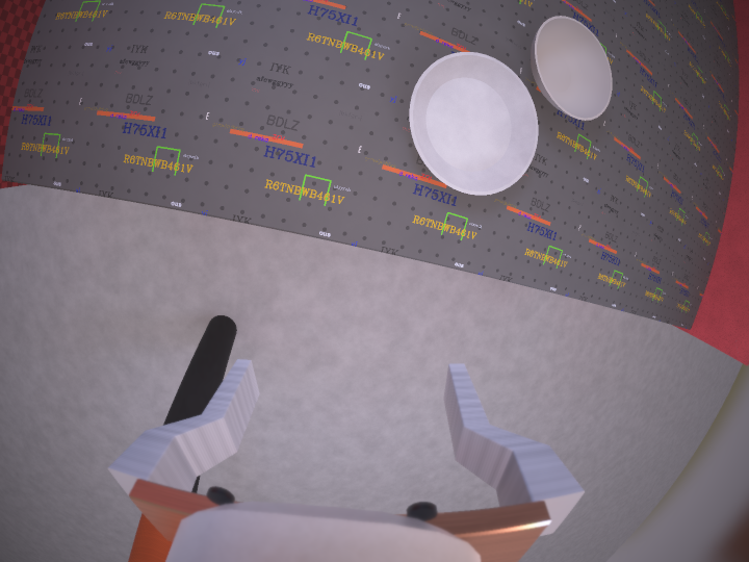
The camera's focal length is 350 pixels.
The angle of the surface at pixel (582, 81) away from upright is 50°.
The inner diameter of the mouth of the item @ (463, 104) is 15.4 centimetres.
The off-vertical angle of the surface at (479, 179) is 47°.
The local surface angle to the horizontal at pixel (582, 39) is 62°.
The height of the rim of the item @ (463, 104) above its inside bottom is 2.1 centimetres.
